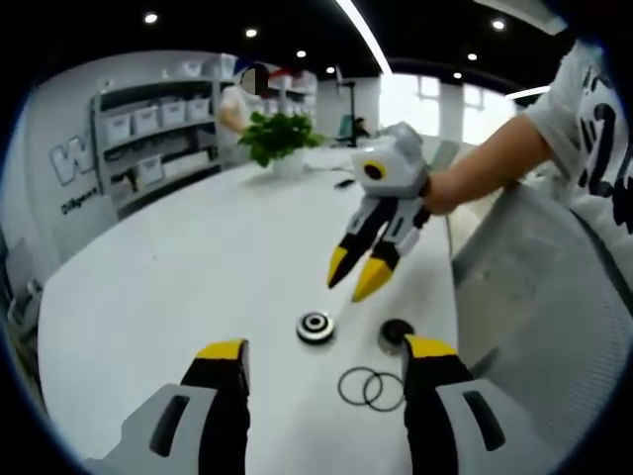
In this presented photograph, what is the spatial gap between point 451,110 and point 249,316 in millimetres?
5161

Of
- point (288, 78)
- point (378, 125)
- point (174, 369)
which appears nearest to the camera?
point (174, 369)

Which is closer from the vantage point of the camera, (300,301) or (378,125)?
(300,301)

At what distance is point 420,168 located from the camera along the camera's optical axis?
0.204 metres

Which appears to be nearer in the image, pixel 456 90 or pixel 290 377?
pixel 290 377

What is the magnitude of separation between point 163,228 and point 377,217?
0.612m

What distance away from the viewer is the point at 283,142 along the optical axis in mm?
749

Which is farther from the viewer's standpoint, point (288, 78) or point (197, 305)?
point (288, 78)

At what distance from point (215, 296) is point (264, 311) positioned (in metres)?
0.089

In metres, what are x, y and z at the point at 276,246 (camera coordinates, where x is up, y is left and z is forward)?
(-0.009, 0.085, 0.396)

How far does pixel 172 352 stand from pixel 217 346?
0.194 m

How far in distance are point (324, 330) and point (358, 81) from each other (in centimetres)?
552.1

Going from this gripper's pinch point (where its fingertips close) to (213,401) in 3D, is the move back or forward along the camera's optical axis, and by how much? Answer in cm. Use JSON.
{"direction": "back", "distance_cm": 6.8}

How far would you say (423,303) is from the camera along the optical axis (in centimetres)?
25.6

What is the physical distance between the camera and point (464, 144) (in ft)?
11.321

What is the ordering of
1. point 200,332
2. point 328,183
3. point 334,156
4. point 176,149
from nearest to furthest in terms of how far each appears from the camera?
point 200,332 < point 328,183 < point 334,156 < point 176,149

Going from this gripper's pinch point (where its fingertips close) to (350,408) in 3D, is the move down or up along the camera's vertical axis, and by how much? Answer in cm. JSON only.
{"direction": "down", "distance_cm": 9.6}

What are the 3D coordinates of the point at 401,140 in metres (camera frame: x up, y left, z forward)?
(0.106, -0.084, 0.189)

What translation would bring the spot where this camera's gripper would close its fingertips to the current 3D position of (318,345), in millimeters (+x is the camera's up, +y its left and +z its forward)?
(-57, 6, 99)

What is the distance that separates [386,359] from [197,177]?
2897 millimetres

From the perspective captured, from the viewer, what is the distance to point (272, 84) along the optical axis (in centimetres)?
273.6

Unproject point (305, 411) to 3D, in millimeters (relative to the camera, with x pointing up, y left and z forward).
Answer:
(-157, 15, 148)

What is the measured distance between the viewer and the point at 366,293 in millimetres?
200

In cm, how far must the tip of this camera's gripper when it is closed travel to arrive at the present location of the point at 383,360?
12.0

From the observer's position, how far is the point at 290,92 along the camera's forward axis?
3056mm

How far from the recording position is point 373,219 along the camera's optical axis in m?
0.253

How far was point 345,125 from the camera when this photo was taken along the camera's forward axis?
188.2cm
